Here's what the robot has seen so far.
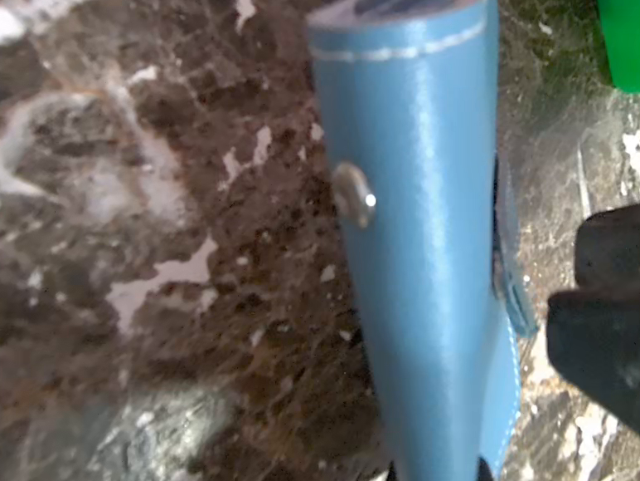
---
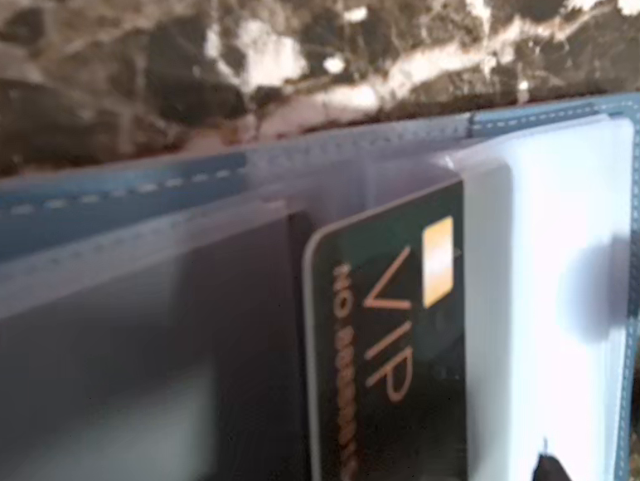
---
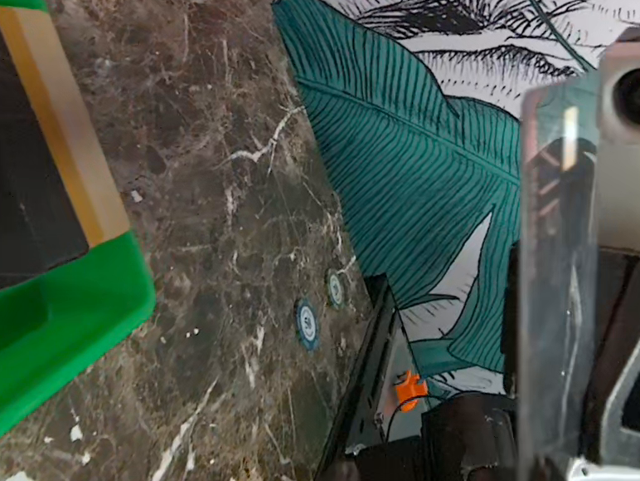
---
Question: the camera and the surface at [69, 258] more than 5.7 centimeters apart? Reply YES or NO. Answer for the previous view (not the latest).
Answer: YES

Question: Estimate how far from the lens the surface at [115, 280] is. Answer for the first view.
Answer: The surface at [115, 280] appears at a camera distance of 10.5 centimeters.

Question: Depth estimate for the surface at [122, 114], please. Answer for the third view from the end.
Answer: From where the picture was taken, the surface at [122, 114] is about 10.3 centimeters away.

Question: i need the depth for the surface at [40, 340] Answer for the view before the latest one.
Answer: The range from the camera to the surface at [40, 340] is 7.4 centimeters.

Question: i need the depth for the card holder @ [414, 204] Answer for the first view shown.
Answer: Looking through the camera, the card holder @ [414, 204] is about 5.3 centimeters away.

